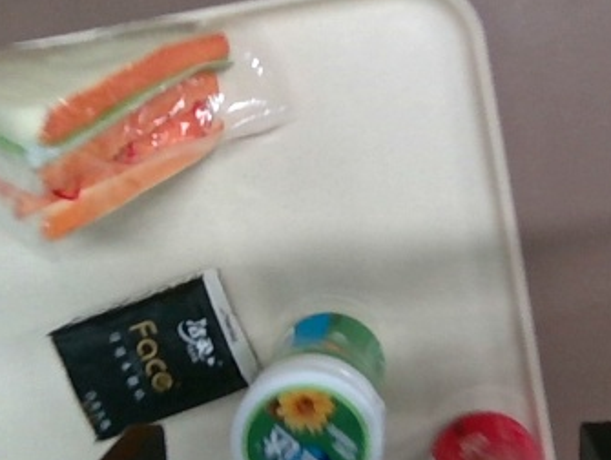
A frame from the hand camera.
<question>I want to know how far the small white green-lidded gum bottle is from the camera. Tell me briefly.</question>
<answer>10.5 in from the camera.</answer>
